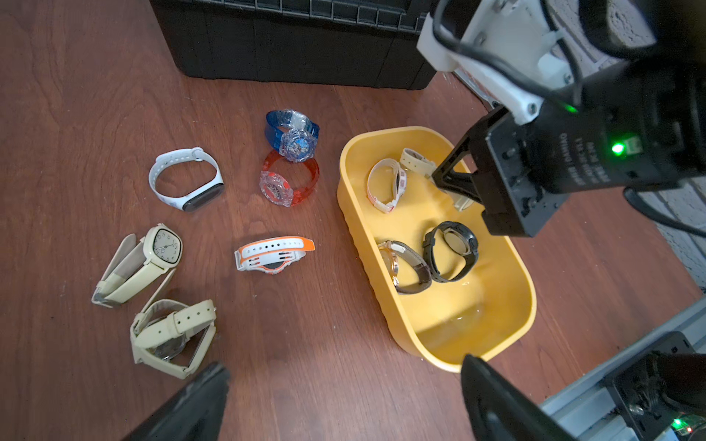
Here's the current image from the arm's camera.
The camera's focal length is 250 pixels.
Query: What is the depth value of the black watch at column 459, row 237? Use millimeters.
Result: 302 millimeters
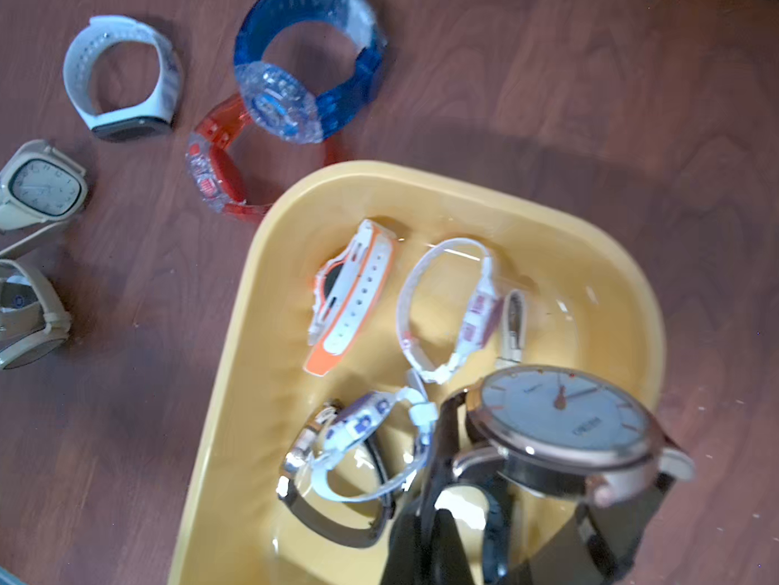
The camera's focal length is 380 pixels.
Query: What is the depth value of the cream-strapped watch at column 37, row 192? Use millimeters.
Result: 227 millimeters
